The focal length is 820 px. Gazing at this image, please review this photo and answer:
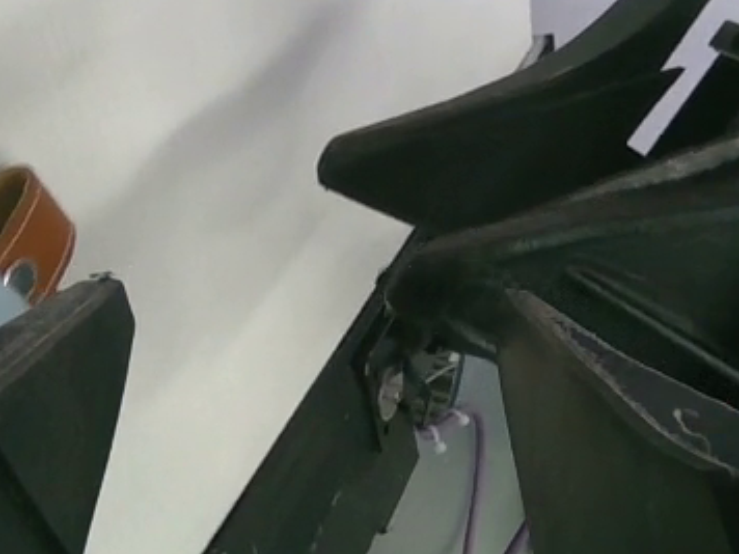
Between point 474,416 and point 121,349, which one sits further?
point 474,416

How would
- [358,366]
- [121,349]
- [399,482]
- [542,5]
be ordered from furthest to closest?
1. [542,5]
2. [399,482]
3. [358,366]
4. [121,349]

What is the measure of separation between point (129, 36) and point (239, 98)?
0.204ft

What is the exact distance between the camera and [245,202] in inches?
11.96

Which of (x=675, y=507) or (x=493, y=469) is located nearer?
(x=675, y=507)

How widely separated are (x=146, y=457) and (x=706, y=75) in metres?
0.21

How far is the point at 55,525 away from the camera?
0.11m

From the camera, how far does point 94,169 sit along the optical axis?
0.753ft

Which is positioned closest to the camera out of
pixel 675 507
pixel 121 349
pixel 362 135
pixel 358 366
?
pixel 675 507

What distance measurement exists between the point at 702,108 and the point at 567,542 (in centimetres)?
16.7

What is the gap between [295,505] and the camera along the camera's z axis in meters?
0.38

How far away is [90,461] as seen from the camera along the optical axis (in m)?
0.13

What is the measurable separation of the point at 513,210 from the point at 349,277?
0.564 feet

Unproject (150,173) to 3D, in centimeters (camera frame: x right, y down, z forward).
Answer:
(-6.9, -3.3, 25.2)

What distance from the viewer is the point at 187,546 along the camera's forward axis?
0.994ft

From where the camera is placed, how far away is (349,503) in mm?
427

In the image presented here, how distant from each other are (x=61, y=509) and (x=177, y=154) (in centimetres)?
16.7

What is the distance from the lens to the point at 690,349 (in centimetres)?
17.4

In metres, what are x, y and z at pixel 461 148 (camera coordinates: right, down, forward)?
(0.025, -0.035, 0.221)

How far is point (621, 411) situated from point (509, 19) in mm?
543

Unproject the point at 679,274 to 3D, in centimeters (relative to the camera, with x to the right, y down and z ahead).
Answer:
(6.5, -0.1, 17.2)

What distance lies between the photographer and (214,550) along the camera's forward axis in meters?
0.32

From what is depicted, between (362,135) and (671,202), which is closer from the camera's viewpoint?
(671,202)
